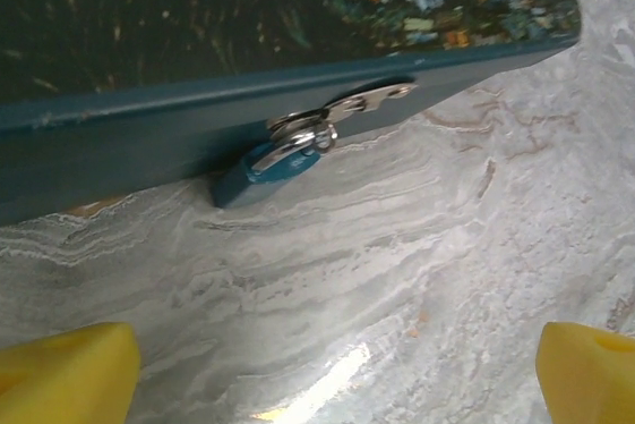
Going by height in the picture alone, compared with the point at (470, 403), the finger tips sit higher.
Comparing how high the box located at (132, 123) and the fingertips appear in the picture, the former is higher.
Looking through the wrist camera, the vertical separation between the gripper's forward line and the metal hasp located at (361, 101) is 0.05 m up.
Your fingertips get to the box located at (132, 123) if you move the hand 0.03 m to the left, 0.05 m up and 0.02 m back.
